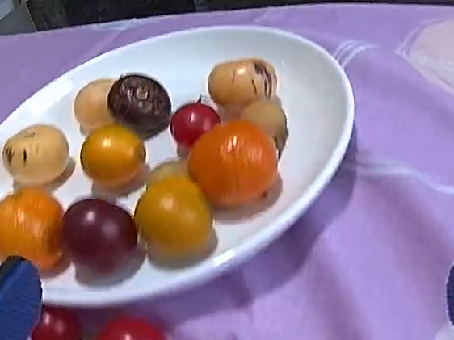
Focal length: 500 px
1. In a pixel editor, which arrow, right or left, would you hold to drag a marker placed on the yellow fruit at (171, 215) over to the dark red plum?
left
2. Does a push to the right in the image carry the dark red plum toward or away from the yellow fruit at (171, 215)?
toward
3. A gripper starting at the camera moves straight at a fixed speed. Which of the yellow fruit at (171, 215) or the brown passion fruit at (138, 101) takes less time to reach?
the yellow fruit
